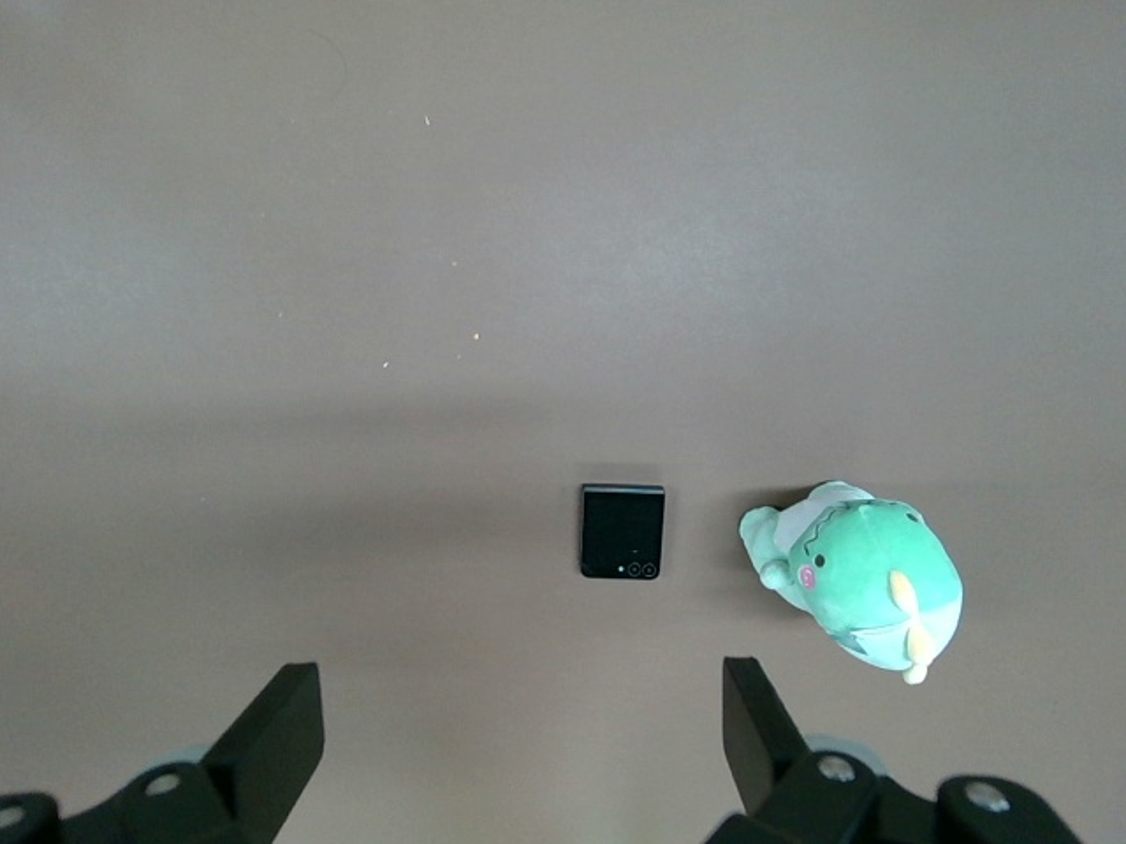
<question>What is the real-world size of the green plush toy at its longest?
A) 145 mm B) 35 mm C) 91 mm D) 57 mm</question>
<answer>A</answer>
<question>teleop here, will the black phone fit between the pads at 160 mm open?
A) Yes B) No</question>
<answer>A</answer>
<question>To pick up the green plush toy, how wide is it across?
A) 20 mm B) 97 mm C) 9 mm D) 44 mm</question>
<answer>B</answer>
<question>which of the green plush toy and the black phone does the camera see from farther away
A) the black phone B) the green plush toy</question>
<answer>A</answer>
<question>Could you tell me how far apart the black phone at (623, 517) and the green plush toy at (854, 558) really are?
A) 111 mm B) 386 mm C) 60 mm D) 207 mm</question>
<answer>D</answer>
